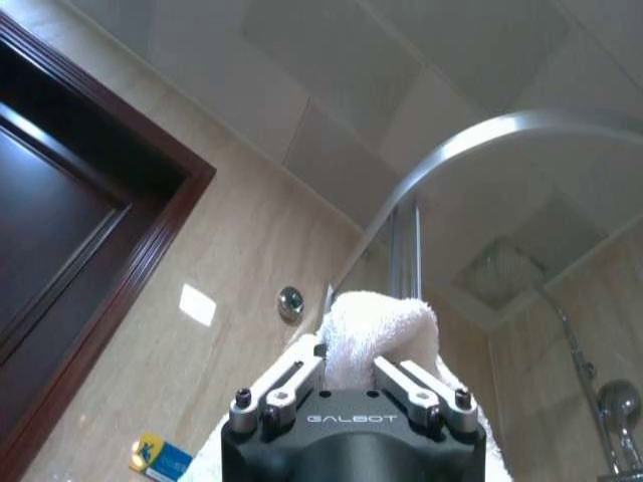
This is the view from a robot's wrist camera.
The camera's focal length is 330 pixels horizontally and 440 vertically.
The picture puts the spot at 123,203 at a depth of 114.0 cm.
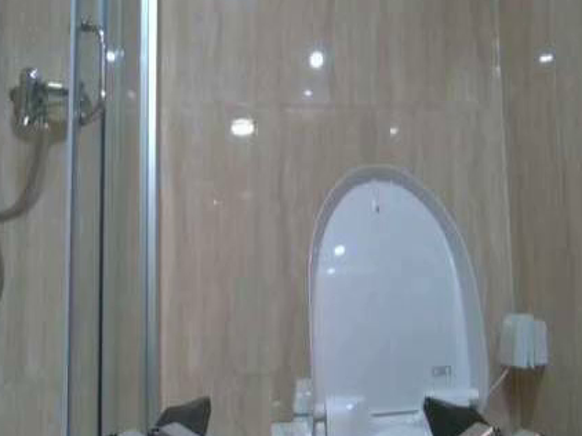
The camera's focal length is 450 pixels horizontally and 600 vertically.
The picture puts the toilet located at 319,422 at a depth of 94.5 cm.
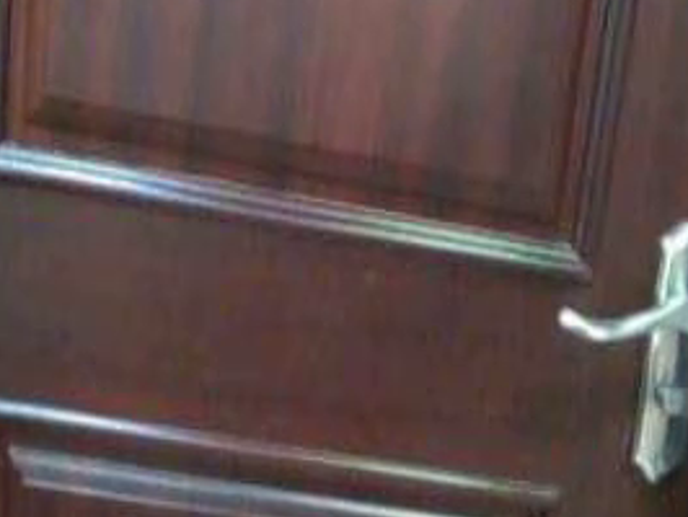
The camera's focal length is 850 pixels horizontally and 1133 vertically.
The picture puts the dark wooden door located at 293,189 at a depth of 63.4 cm.
